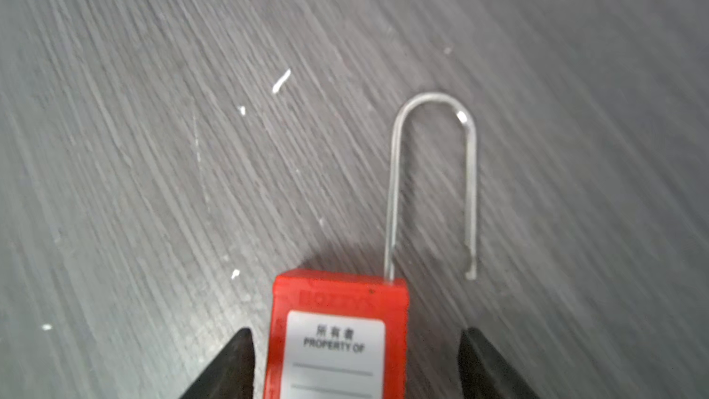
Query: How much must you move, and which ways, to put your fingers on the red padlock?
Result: 1 centimetre to the left / 0 centimetres down / 1 centimetre back
